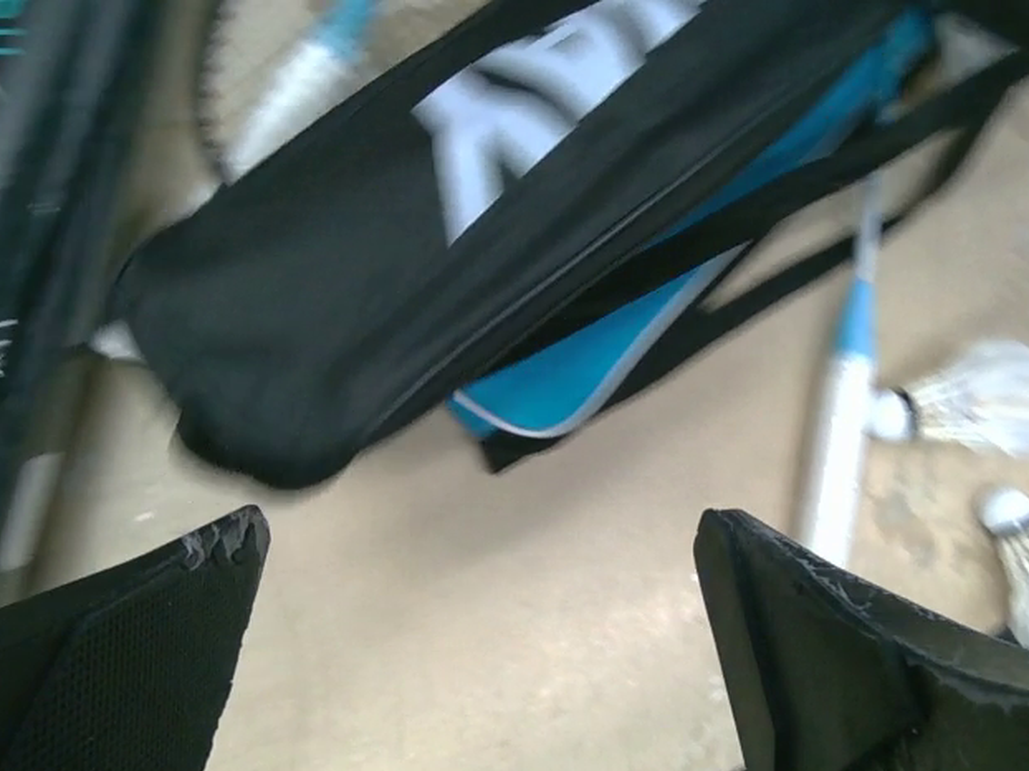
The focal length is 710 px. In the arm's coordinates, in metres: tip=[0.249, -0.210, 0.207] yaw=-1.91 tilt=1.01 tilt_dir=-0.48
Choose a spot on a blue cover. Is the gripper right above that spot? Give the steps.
Blue cover: at (536, 397)
Where the gripper would land: (428, 521)
Offset right in the picture ≈ 0.047 m
Offset up in the picture ≈ 0.057 m
Picture right, in the arm's axes = (cos(yaw), sin(yaw)) = (cos(-1.91), sin(-1.91)) = (-0.333, -0.943)
Picture up, in the arm's axes = (-sin(yaw), cos(yaw)) = (0.943, -0.333)
Move = offset right × picture right + offset up × picture up = 0.047 × (-0.333, -0.943) + 0.057 × (0.943, -0.333) = (0.038, -0.063) m
Goal = tip + move = (0.249, -0.210) + (0.038, -0.063) = (0.287, -0.273) m
Length of the move = √(0.038² + (-0.063)²) = 0.074 m
Lined up (within 0.02 m)? 0.074 ≥ 0.02, so no
